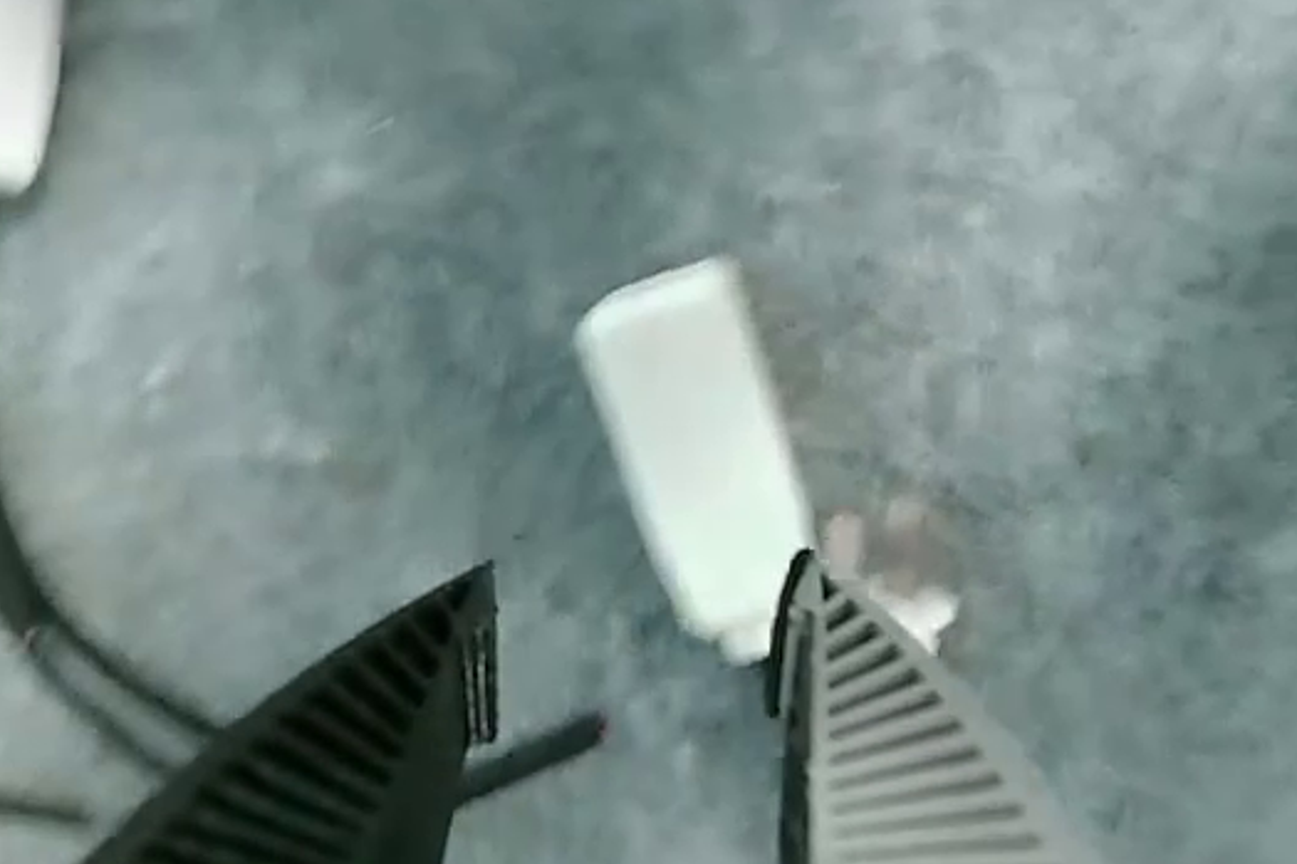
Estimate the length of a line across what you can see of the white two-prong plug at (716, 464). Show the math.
True size ~ 2.6 cm
Edges: (628, 492), (791, 442)
Size in pixels = sqrt((791 - 628)**2 + (492 - 442)**2) = 170 px
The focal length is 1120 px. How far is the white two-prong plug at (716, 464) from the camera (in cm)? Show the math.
Distance = focal length * true size / size in pixels = 1120 * 2.6 / 170 = 17.1 cm
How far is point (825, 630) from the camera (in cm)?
11.0
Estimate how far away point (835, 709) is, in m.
0.099
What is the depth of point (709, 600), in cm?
17.3
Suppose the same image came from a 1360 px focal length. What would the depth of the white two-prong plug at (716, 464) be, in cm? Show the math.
Distance = focal length * true size / size in pixels = 1360 * 2.6 / 170 = 20.8 cm
